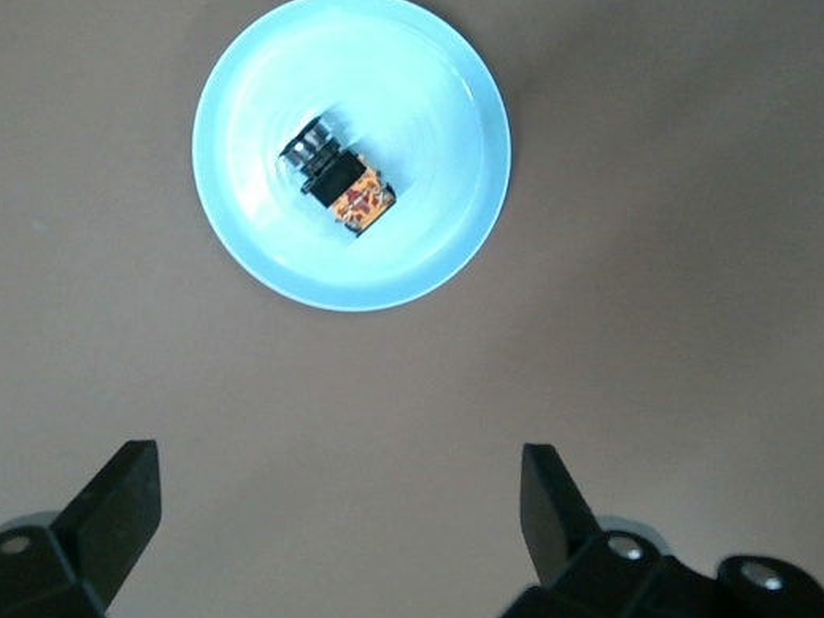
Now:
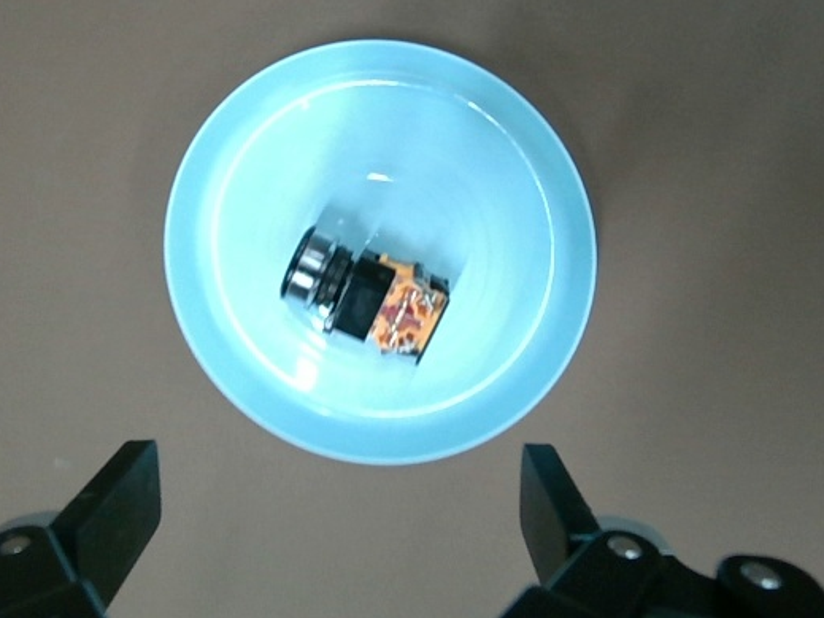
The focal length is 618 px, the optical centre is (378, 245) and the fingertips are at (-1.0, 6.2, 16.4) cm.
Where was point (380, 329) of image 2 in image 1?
[341, 204]
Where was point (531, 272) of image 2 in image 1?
[456, 201]
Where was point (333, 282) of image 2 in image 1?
[321, 160]
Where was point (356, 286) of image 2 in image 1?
[337, 168]
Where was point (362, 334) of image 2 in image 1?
[327, 203]
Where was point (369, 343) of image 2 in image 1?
[329, 211]
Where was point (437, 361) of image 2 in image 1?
[372, 243]
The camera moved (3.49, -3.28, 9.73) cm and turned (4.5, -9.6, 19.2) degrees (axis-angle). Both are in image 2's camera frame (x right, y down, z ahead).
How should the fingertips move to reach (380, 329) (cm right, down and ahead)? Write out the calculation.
In image 1: (341, 204)
Lens distortion: small
Without the rotation = (341, 204) rotated by (-4.5, 9.6, -19.2) degrees = (440, 249)
Disparity in y = 249 − 329 = -80 px
Pixels from centre = 249 − 245 = 4 px
Depth = (focal length × move down − pixels from centre × move ahead) / disparity = (618 × (-3.28) − 4 × 9.73) / (-80) = (-2027.04 − 38.92) / (-80) = -2065.96 / (-80) = 25.8 cm
Right of the camera = (x − centre x) × depth / focal length = (380 − 378) × 25.8 / 618 = 0.1 cm
Down from the camera = (y − centre y) × depth / focal length = (329 − 245) × 25.8 / 618 = 3.5 cm
From the fingertips = (right, down, depth) − fingertips = (0.1, 3.5, 25.8) − (-1.0, 6.2, 16.4) = (1.1, -2.7, 9.4) cm
Would closing now pinch that exact spot? no
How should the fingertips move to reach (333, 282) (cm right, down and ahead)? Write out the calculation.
In image 1: (321, 160)
Lens distortion: small
Without the rotation = (321, 160) rotated by (-4.5, 9.6, -19.2) degrees = (406, 215)
Disparity in x = 406 − 333 = 73 px
Pixels from centre = 406 − 378 = 28 px
Depth = (focal length × move right − pixels from centre × move ahead) / disparity = (618 × 3.49 − 28 × 9.73) / 73 = (2156.82 − 272.44) / 73 = 1884.38 / 73 = 25.8 cm
Right of the camera = (x − centre x) × depth / focal length = (333 − 378) × 25.8 / 618 = -1.9 cm
Down from the camera = (y − centre y) × depth / focal length = (282 − 245) × 25.8 / 618 = 1.5 cm
From the fingertips = (right, down, depth) − fingertips = (-1.9, 1.5, 25.8) − (-1.0, 6.2, 16.4) = (-0.9, -4.7, 9.4) cm
Would closing now pinch that exact spot? no
